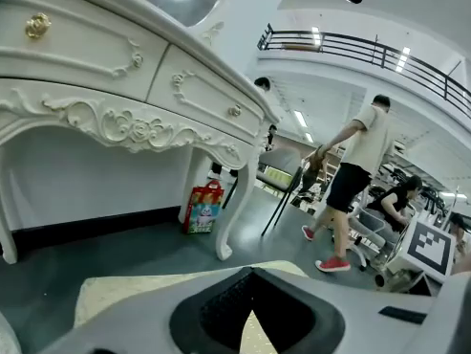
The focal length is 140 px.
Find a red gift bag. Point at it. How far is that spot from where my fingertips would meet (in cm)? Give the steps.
Where the fingertips would meet: pixel (259, 262), depth ≈ 11.0 cm
Red gift bag: pixel (203, 210), depth ≈ 81.2 cm
Forward = object depth − fingertip depth = 81.2 − 11.0 = 70.2 cm
Right of the fingertips ≈ -27.7 cm
Down from the fingertips ≈ 2.8 cm
Straight-line distance = √(forward² + right² + down²) = √(70.2² + (-27.7)² + 2.8²) = 75.5 cm
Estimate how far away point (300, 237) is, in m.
1.42
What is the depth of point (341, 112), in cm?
297.7
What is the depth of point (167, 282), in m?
0.14
